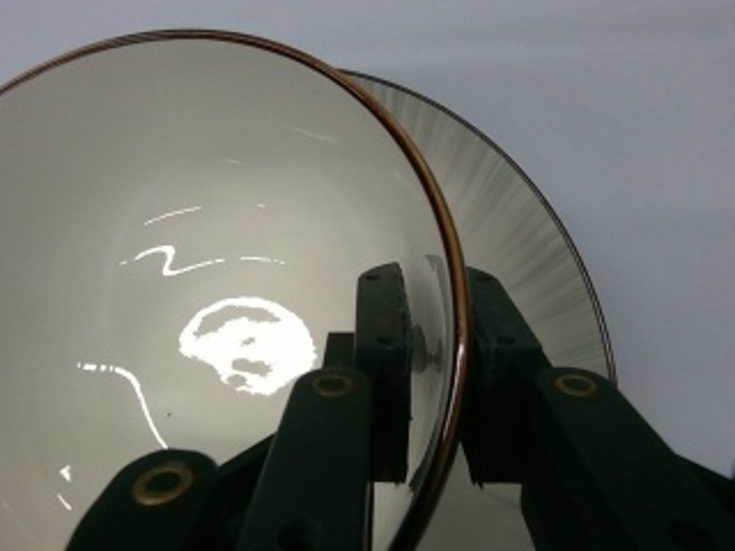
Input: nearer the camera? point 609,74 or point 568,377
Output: Point 568,377.
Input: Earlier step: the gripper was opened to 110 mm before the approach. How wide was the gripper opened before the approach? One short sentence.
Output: The gripper was opened to 110 mm.
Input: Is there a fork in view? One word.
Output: No
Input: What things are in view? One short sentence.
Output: A white bowl-like dish with a brown rim, another pale dish behind it, dark gripper fingers and a plain pale surface are in view.
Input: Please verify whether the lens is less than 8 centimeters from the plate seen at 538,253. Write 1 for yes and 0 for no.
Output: 0
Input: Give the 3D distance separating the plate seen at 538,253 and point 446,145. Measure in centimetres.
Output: 3.7 centimeters.
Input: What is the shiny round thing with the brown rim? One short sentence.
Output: It is a glossy white dish that looks like a bowl or deep plate.
